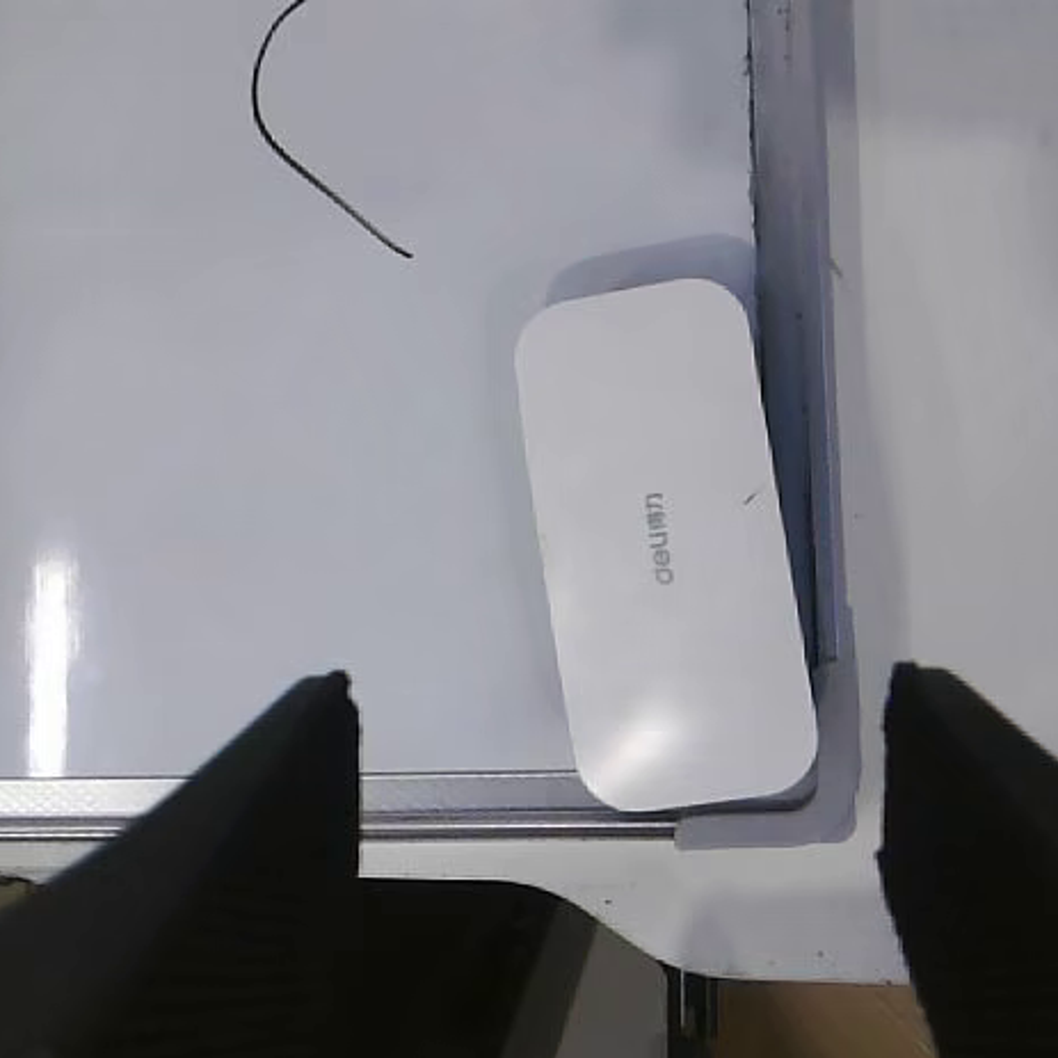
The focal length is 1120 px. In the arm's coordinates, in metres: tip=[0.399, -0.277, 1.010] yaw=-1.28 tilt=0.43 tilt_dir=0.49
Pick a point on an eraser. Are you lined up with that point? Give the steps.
Eraser: at (666, 542)
Going straight down, the gripper lands at: (658, 601)
Gap right in the image ≈ 0.002 m
Gap up in the image ≈ 0.015 m
Image right, in the arm's axes = (cos(yaw), sin(yaw)) = (cos(-1.28), sin(-1.28)) = (0.287, -0.958)
Image up, in the arm's axes = (-sin(yaw), cos(yaw)) = (0.958, 0.287)
Move = gap right · image right + gap up · image up = 0.002 · (0.287, -0.958) + 0.015 · (0.958, 0.287) = (0.015, 0.002) m
Target = tip + move = (0.399, -0.277) + (0.015, 0.002) = (0.414, -0.275) m
Distance to move = √(0.015² + 0.002²) = 0.015 m
Lined up (within 0.02 m)? 0.015 < 0.02, so yes
